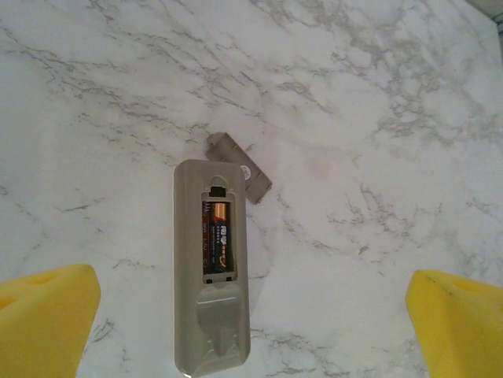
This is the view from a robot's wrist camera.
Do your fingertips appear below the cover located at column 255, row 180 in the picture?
Yes.
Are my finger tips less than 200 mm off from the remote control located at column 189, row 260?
Yes.
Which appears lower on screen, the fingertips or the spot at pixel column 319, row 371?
In the camera image, the spot at pixel column 319, row 371 appears lower than the fingertips.
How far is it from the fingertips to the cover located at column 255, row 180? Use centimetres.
14.8 cm in a straight line.
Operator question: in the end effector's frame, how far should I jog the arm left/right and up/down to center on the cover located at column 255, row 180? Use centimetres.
In the gripper's frame, pointing the fingers straight at the cover located at column 255, row 180 calls for a shift of 0.1 cm to the right and 4.0 cm down.
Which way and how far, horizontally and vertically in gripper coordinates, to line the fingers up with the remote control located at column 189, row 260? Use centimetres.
It's 3.9 cm to the left and 5.5 cm down.
